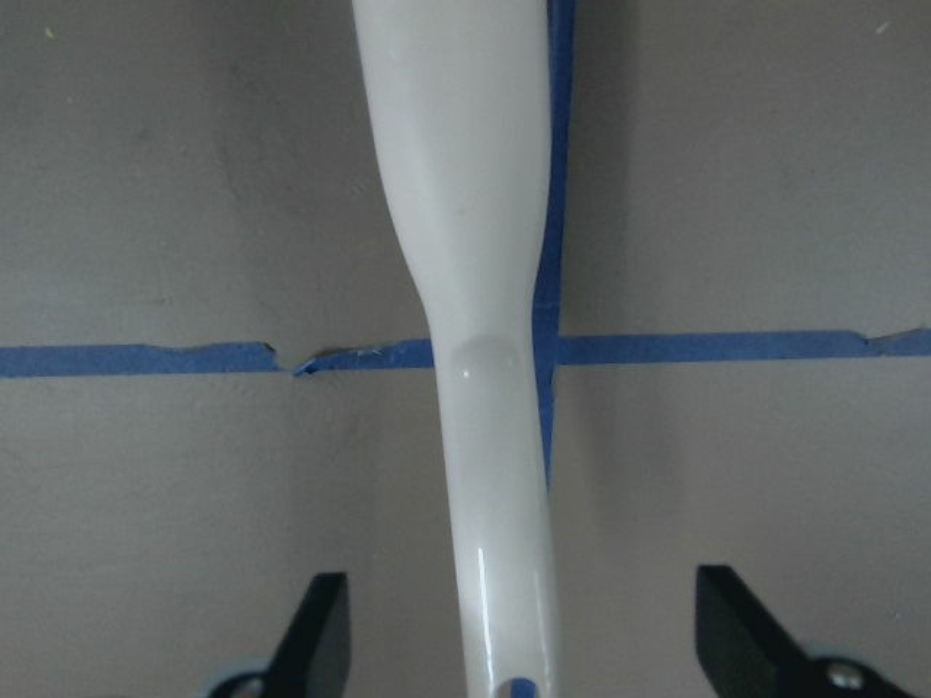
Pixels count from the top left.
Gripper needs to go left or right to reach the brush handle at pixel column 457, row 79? left
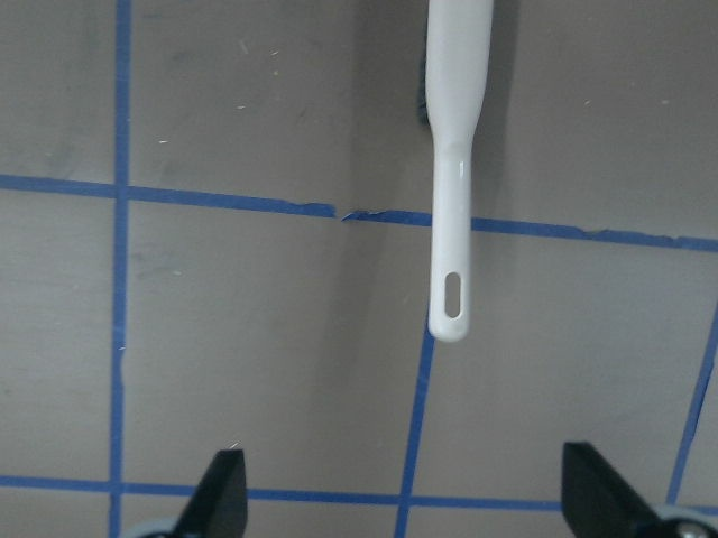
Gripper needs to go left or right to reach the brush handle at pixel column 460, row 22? right
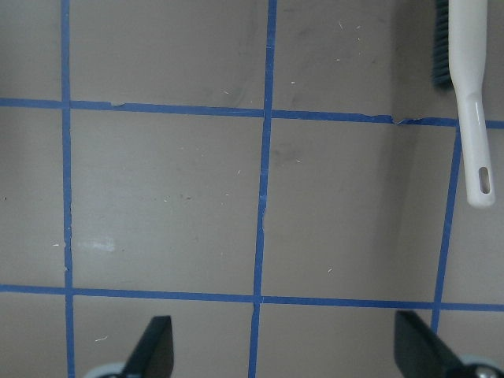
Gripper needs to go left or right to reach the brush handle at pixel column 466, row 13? right
